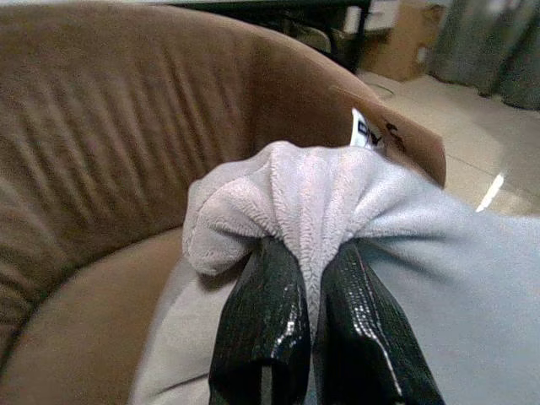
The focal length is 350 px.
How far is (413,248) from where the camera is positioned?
0.10 meters

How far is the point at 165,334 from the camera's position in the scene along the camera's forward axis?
11.6cm

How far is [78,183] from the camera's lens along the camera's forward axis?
1.734 feet

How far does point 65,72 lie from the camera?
20.11 inches

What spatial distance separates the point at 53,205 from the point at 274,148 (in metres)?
0.52

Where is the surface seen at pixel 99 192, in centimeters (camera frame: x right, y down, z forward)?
(-27.5, -1.6, 55.3)

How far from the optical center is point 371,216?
0.09m

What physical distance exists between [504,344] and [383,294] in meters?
0.06

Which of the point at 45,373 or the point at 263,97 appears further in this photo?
the point at 263,97

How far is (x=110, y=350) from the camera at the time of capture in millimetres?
460

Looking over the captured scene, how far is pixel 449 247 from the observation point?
107 millimetres

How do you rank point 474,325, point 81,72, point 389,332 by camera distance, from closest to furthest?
point 389,332, point 474,325, point 81,72

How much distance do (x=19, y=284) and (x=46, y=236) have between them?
0.07 metres

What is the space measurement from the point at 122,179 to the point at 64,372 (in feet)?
0.94

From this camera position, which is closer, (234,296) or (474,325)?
(234,296)

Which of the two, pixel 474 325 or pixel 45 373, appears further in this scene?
pixel 45 373

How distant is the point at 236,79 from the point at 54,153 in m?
0.32

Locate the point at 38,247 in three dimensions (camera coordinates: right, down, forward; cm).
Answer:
(-34.0, 6.6, 50.2)

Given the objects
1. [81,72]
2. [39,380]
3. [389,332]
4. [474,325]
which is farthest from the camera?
[81,72]

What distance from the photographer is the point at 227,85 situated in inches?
24.22

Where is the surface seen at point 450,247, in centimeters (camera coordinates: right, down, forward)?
(5.6, 1.4, 10.7)

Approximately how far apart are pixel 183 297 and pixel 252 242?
1.45 inches

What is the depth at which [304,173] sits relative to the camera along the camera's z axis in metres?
0.09
